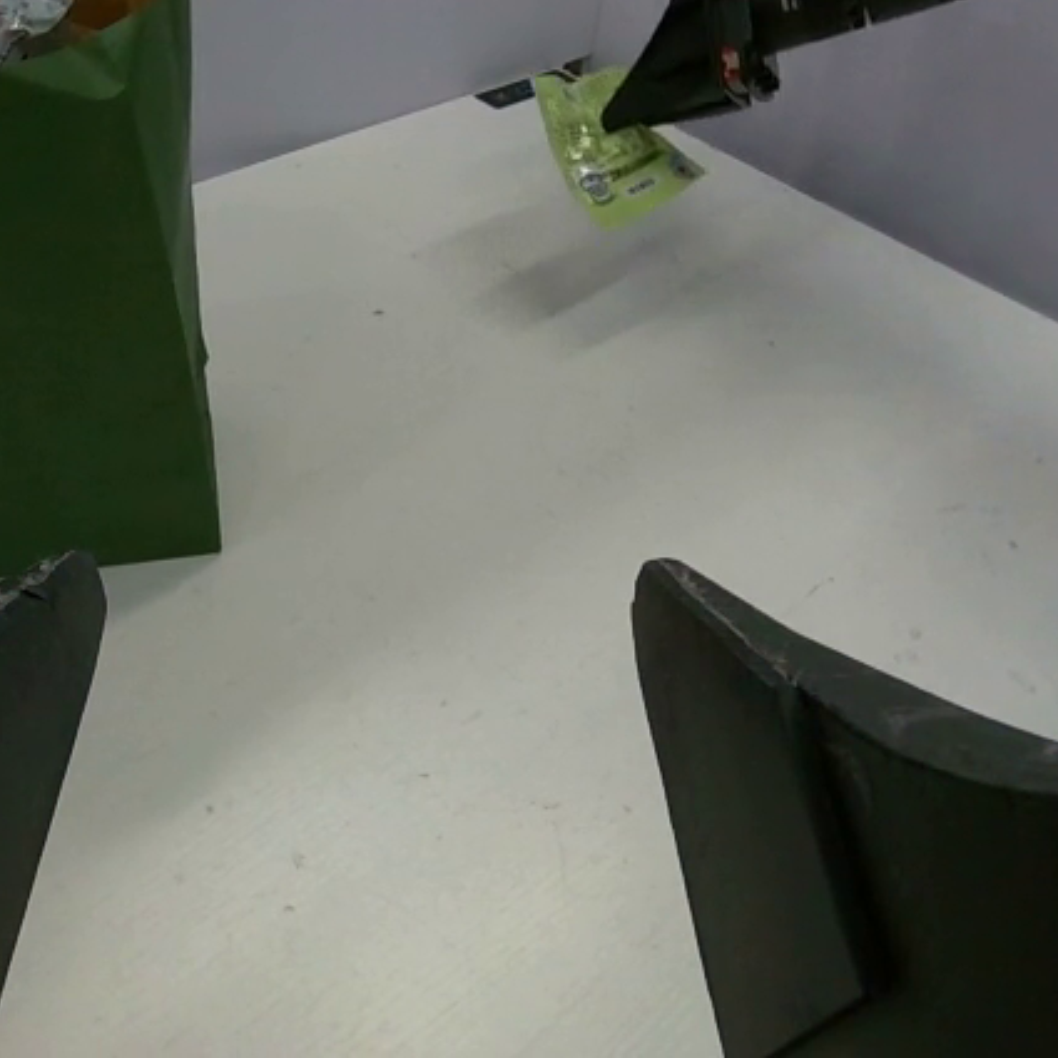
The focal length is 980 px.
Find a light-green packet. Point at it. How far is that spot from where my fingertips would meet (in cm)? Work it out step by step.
Where the fingertips would meet: pixel (361, 580), depth ≈ 14.9 cm
Light-green packet: pixel (628, 173), depth ≈ 61.0 cm
Ahead = object depth − fingertip depth = 61.0 − 14.9 = 46.1 cm
Right of the fingertips ≈ 15.0 cm
Down from the fingertips ≈ -20.2 cm
Distance = √(ahead² + right² + down²) = √(46.1² + 15.0² + (-20.2)²) = 52.5 cm
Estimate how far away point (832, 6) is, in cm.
52.6
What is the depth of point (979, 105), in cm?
71.6
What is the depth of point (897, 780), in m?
0.07
